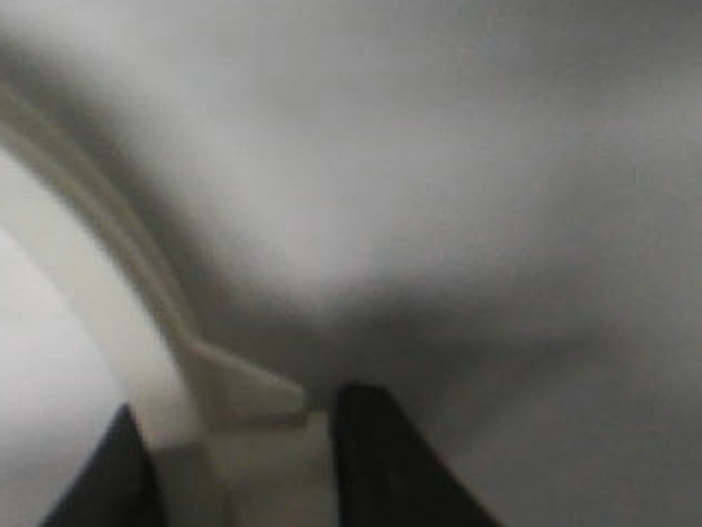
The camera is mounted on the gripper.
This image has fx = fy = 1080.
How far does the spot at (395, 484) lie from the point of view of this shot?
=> Approximately 9.3 centimetres.
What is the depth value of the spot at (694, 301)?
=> Its depth is about 12.0 centimetres.
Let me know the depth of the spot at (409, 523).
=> Maybe 8.8 centimetres.
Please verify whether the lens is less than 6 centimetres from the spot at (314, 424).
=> no
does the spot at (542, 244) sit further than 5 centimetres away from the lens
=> yes
